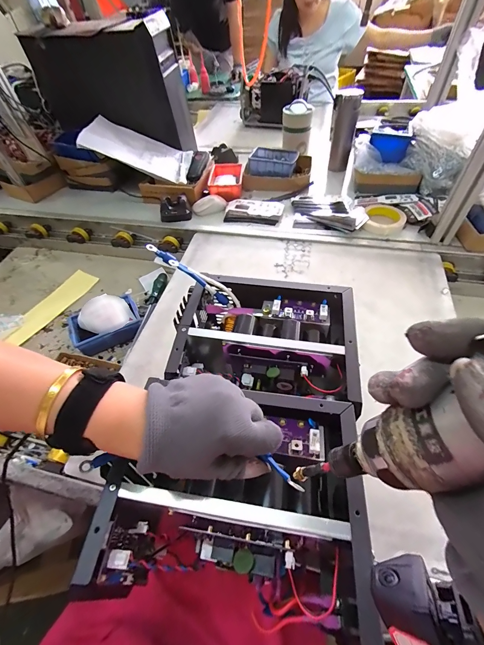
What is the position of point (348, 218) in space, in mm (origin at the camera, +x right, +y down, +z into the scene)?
(270, -263, 720)

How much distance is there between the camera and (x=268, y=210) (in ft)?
2.566

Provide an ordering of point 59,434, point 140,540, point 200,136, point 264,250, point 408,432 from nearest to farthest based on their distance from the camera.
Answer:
point 408,432, point 59,434, point 140,540, point 264,250, point 200,136

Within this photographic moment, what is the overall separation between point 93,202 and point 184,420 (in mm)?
928

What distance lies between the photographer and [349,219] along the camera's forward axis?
71.8cm

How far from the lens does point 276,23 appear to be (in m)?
1.423

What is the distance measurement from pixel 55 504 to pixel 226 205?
31.21 inches

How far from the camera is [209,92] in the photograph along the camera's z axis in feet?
5.038

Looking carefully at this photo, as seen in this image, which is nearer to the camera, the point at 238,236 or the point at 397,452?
the point at 397,452

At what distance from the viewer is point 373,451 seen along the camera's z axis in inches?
5.84

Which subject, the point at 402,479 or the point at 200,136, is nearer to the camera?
the point at 402,479

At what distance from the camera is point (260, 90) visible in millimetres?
1173

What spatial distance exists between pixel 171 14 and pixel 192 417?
230.1 centimetres

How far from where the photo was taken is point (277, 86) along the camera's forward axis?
45.57 inches

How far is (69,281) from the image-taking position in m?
0.764

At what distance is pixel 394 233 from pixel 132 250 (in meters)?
0.692

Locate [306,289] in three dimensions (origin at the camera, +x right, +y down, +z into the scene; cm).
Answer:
(9.5, -4.9, 41.4)

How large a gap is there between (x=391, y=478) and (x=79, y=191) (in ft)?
3.587

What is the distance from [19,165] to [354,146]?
3.291 feet

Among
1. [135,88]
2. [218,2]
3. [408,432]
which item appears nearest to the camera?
[408,432]

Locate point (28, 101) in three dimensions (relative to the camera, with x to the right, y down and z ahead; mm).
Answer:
(-856, -883, 1136)

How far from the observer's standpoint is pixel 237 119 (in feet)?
4.166

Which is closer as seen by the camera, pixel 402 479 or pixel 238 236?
pixel 402 479
